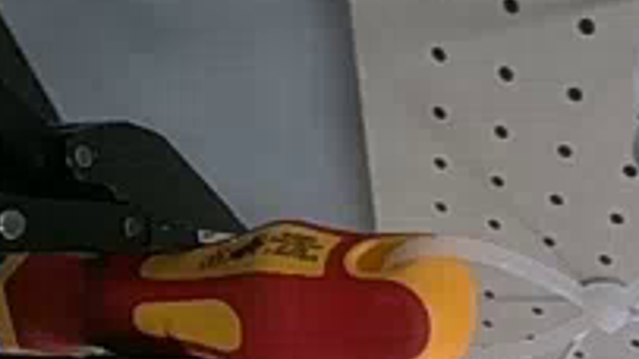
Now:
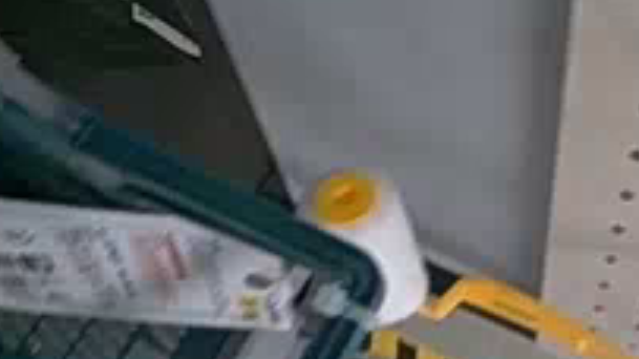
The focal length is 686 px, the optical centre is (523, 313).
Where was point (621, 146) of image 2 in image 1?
[426, 200]
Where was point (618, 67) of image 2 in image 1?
[407, 129]
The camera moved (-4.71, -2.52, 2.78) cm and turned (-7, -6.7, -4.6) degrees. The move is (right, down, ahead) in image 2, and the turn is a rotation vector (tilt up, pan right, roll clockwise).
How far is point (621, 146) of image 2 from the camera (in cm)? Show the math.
Match in image 1: (426, 200)
Lens distortion: small
With the camera's turn undone = (426, 200) rotated by (7, 6.7, 4.6) degrees = (518, 109)
Disparity in x = 518 - 621 = -103 px
Pixels from centre = 518 - 523 = -5 px
Depth = (focal length * move right - pixels from centre * move ahead) / disparity = (686 * (-4.71) - (-5) * 2.78) / (-103) = (-3231.06 - (-13.9)) / (-103) = -3217.16 / (-103) = 31.2 cm
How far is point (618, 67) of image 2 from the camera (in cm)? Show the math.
Match in image 1: (407, 129)
Lens distortion: small
With the camera's turn undone = (407, 129) rotated by (7, 6.7, 4.6) degrees = (504, 33)
Disparity in x = 504 - 618 = -114 px
Pixels from centre = 504 - 523 = -19 px
Depth = (focal length * move right - pixels from centre * move ahead) / disparity = (686 * (-4.71) - (-19) * 2.78) / (-114) = (-3231.06 - (-52.82)) / (-114) = -3178.24 / (-114) = 27.9 cm
